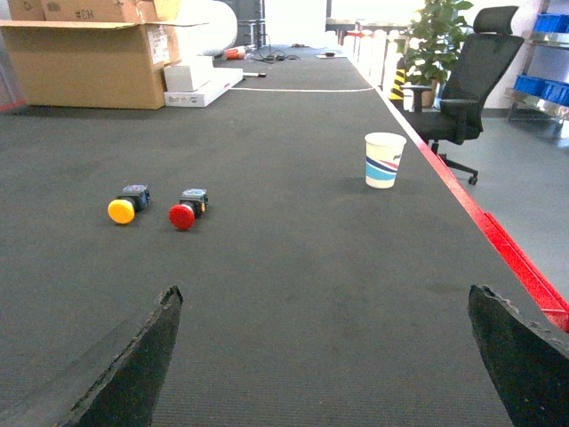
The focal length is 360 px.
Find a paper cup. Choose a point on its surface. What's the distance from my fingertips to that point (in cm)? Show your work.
Where the fingertips would meet: pixel (322, 301), depth ≈ 10.1 cm
Paper cup: pixel (384, 160), depth ≈ 65.6 cm
Ahead = object depth − fingertip depth = 65.6 − 10.1 = 55.5 cm
Right of the fingertips ≈ 16.3 cm
Down from the fingertips ≈ -13.4 cm
Total distance = √(ahead² + right² + down²) = √(55.5² + 16.3² + (-13.4)²) = 59.4 cm
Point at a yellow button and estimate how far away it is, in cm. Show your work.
Position in the image: (122, 211)
Edges: (108, 212), (134, 212)
Span in the image = 134 − 108 = 26 px
Actual span ≈ 4.0 cm
Distance from the camera = focal length × actual span ÷ span in the image = 360 × 4.0 ÷ 26 = 55.4 cm
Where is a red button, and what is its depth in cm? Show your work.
Position in the image: (183, 215)
Edges: (169, 217), (195, 217)
Span in the image = 195 − 169 = 26 px
Actual span ≈ 3.8 cm
Distance from the camera = focal length × actual span ÷ span in the image = 360 × 3.8 ÷ 26 = 52.6 cm
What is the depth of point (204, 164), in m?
0.783
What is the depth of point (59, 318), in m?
0.391
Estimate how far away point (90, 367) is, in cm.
6.9
